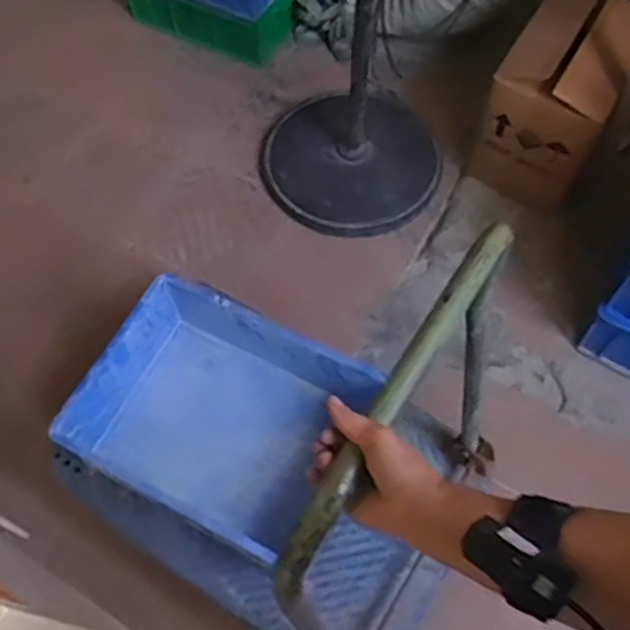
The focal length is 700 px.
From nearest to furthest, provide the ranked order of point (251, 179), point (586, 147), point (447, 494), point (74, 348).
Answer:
point (447, 494), point (586, 147), point (74, 348), point (251, 179)

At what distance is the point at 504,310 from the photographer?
1.572 meters

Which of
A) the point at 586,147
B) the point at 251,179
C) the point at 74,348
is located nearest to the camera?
the point at 586,147

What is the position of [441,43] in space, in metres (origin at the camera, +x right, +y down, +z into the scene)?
(0.341, -0.734, 1.886)

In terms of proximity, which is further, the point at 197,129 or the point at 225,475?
the point at 197,129

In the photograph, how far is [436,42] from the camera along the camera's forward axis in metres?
1.898

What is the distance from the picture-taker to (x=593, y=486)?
1.493 metres

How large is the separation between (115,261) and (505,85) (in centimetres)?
99.7

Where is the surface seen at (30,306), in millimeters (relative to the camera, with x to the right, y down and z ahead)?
(-667, -20, 1622)

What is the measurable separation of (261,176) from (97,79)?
0.553 metres

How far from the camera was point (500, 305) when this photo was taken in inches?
61.87

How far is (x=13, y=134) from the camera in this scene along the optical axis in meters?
1.916

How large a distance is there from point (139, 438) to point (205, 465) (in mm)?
131

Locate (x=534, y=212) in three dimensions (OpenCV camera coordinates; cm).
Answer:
(51.7, -24.2, 166.8)

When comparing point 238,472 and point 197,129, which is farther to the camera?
point 197,129

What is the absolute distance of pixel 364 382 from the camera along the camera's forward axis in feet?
4.032

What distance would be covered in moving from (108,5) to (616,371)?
6.482ft

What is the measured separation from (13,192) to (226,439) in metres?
1.015

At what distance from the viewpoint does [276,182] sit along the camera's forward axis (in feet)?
5.857

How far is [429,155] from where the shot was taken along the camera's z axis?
1.792 metres

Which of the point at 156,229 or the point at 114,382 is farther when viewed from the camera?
the point at 156,229

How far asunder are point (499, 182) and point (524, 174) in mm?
85

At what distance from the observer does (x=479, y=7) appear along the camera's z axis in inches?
71.72
